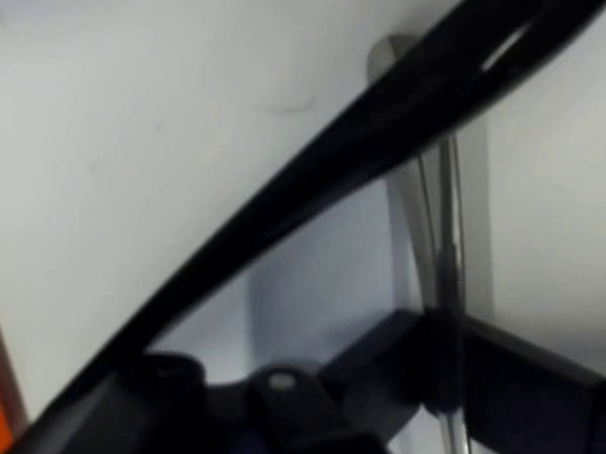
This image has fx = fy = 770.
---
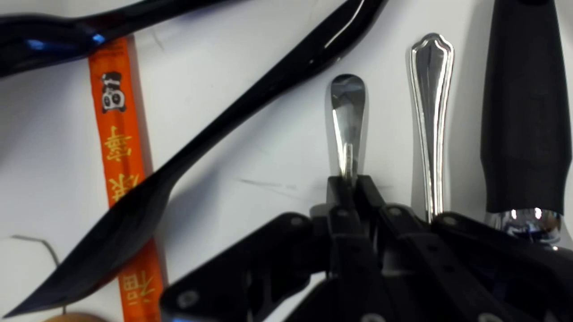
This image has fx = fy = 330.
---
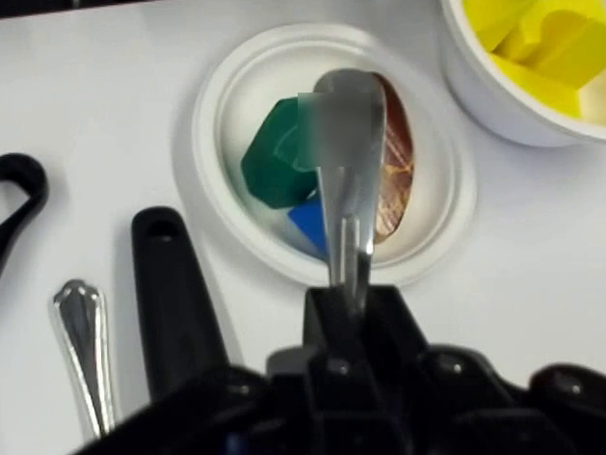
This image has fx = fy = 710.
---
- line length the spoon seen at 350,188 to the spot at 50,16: 24.2 cm
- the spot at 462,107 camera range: 42.2 cm
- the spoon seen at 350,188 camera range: 18.2 cm
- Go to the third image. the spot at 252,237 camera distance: 33.0 cm
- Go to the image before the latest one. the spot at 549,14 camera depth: 15.7 cm
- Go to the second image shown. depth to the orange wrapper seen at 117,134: 18.4 cm
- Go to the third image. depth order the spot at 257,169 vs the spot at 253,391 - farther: the spot at 257,169
